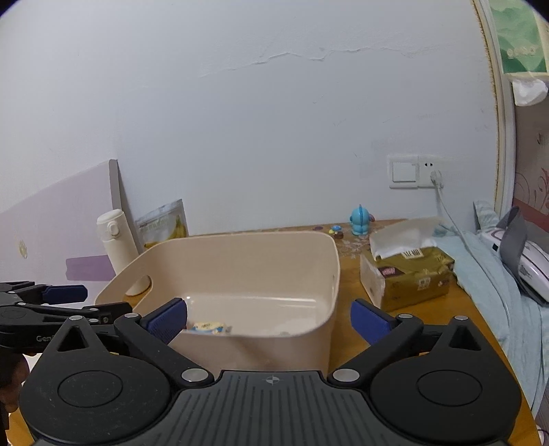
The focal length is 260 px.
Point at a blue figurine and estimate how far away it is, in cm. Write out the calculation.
Position in the image: (361, 219)
Edge pixels: (350, 215), (368, 226)
Size in the image = sqrt((368 - 350)**2 + (226 - 215)**2) = 21 px
Real size ~ 5.1 cm
Distance = focal length * real size / size in the image = 260 * 5.1 / 21 = 63.1 cm
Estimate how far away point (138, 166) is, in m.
0.690
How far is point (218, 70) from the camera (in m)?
0.551
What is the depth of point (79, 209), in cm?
70.3
